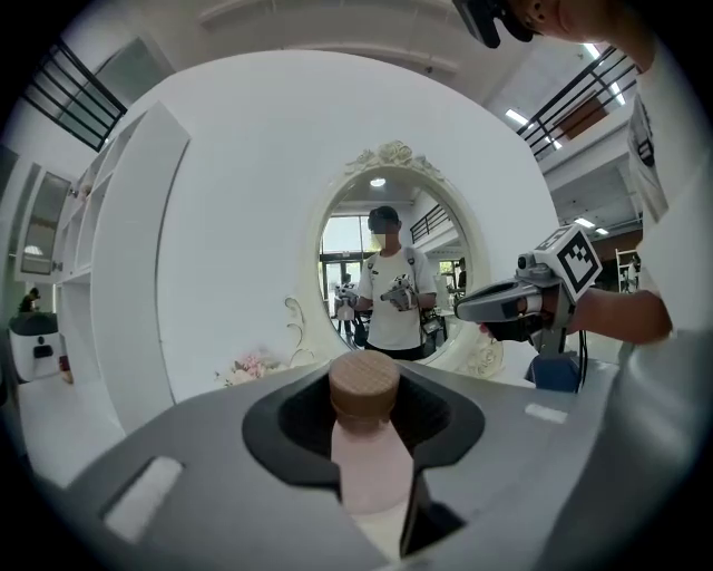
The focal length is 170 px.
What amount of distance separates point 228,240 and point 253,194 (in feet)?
0.486

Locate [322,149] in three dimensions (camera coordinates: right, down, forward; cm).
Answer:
(-10.7, -39.9, 41.9)

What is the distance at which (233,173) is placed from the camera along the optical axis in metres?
0.407

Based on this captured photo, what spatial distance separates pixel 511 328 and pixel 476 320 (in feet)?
0.231

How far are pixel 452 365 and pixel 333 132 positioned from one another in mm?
798

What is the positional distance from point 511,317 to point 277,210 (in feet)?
1.718

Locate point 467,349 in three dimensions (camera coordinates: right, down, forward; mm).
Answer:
(319, 194, 425)

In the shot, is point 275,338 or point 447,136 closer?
point 275,338

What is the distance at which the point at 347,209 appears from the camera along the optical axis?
449 millimetres

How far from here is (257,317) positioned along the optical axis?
0.385 m

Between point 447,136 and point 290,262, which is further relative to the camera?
point 447,136

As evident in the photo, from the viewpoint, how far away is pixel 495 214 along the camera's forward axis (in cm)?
47.2

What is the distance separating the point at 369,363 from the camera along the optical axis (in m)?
0.094

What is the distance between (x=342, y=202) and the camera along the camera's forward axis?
44.1 cm

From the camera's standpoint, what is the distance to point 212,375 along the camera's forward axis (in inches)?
14.83

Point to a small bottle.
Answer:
[369,474]

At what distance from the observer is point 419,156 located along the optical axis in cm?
42.1

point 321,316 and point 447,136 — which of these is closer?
point 321,316
